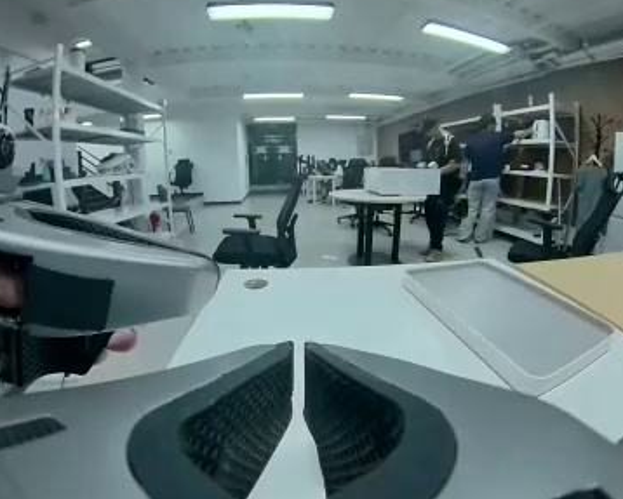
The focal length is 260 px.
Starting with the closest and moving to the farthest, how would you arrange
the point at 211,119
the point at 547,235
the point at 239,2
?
the point at 547,235 < the point at 239,2 < the point at 211,119

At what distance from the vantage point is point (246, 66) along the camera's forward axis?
12.647 ft

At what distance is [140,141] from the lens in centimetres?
262.0

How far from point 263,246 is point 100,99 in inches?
87.77

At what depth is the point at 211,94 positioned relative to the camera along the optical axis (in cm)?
488.3

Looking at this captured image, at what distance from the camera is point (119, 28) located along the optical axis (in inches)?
79.70

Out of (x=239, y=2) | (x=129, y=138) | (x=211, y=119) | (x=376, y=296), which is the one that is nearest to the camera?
(x=376, y=296)

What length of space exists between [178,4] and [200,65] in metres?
1.557

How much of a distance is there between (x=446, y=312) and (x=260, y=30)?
3.792 meters

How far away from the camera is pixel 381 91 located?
16.396ft

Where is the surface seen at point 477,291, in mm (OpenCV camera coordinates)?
(362, 98, 529)

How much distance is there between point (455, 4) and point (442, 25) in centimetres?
24.9

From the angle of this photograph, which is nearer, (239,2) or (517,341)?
(517,341)

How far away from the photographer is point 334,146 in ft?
19.392

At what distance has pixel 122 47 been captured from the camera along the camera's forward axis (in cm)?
240.4

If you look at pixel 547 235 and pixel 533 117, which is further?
pixel 533 117

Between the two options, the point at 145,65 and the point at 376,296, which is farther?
the point at 145,65

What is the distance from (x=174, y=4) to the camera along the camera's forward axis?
6.028ft

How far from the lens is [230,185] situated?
6.189m

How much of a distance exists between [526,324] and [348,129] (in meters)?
6.145

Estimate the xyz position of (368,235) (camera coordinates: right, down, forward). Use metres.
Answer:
(0.546, -0.130, 2.514)

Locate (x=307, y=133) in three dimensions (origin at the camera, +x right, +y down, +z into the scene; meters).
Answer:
(-0.091, -2.733, 5.804)

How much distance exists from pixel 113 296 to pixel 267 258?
5.497ft
